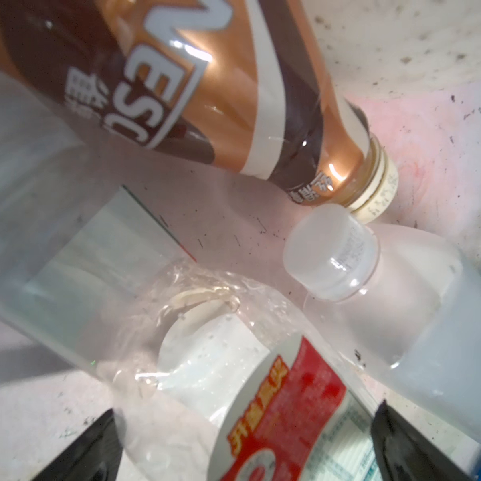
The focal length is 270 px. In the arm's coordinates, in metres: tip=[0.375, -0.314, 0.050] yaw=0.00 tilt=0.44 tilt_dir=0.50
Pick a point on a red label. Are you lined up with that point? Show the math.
Red label: pixel (273, 436)
Where the gripper would land: (211, 355)
Gap right in the picture ≈ -0.001 m
Gap up in the picture ≈ 0.014 m (measured in the arm's xy plane; from this camera angle, the point appears below the landing spot)
Picture right, in the arm's axes = (cos(yaw), sin(yaw)) = (cos(0.00), sin(0.00)) = (1.000, 0.000)
Picture up, in the arm's axes = (-sin(yaw), cos(yaw)) = (0.000, 1.000)
Move = gap right × picture right + gap up × picture up = -0.001 × (1.000, 0.000) + 0.014 × (0.000, 1.000) = (-0.001, 0.014) m
New position = tip + move = (0.375, -0.314) + (-0.001, 0.014) = (0.374, -0.300) m
Distance to move = √((-0.001)² + 0.014²) = 0.014 m
Lined up (within 0.02 m)? 0.014 < 0.02, so yes
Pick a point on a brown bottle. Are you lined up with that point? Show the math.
Brown bottle: pixel (203, 79)
Where the gripper would land: (211, 355)
Gap right in the picture ≈ -0.014 m
Gap up in the picture ≈ 0.092 m
Picture right, in the arm's axes = (cos(yaw), sin(yaw)) = (cos(0.00), sin(0.00)) = (1.000, 0.000)
Picture up, in the arm's axes = (-sin(yaw), cos(yaw)) = (0.000, 1.000)
Move = gap right × picture right + gap up × picture up = -0.014 × (1.000, 0.000) + 0.092 × (0.000, 1.000) = (-0.014, 0.092) m
New position = tip + move = (0.375, -0.314) + (-0.014, 0.092) = (0.361, -0.222) m
Distance to move = √((-0.014)² + 0.092²) = 0.093 m
Lined up (within 0.02 m)? 0.093 ≥ 0.02, so no
